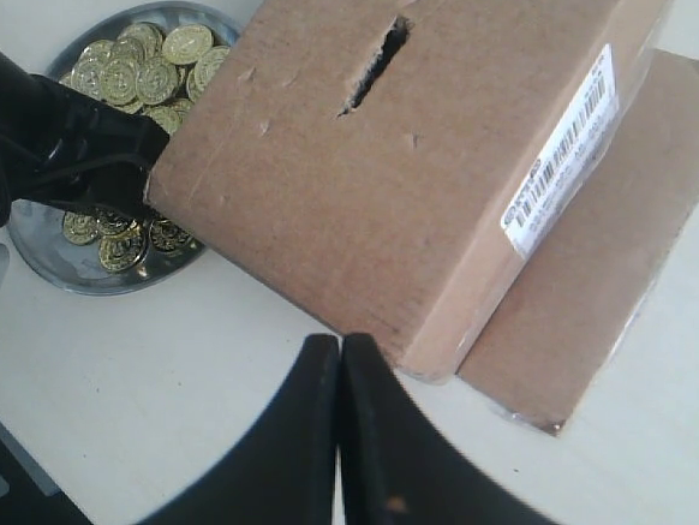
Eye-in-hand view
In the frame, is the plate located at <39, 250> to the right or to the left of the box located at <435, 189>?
left
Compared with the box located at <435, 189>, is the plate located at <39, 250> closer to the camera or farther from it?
farther
